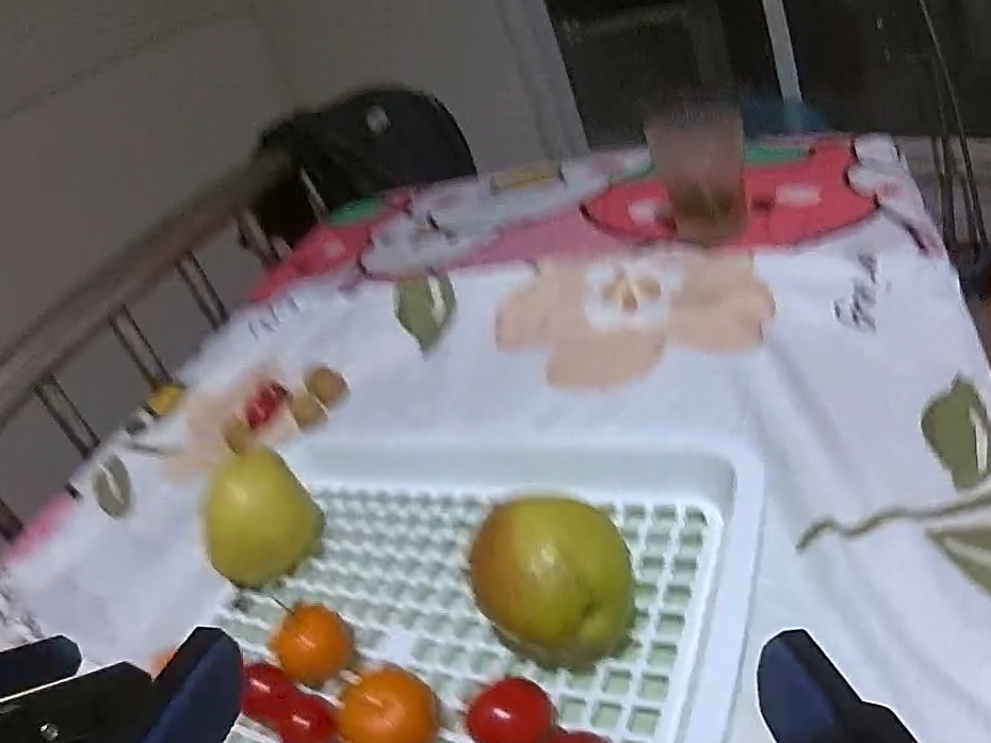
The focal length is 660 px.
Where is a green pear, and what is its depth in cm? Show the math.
Location: (549, 563)
Edge pixels: (550, 497), (550, 662)
Size in the image = 662 - 497 = 165 px
True size ≈ 6.5 cm
Depth = focal length × true size / size in the image = 660 × 6.5 / 165 = 26.0 cm
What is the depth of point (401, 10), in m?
1.770
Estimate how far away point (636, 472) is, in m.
0.324
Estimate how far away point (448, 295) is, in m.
0.562
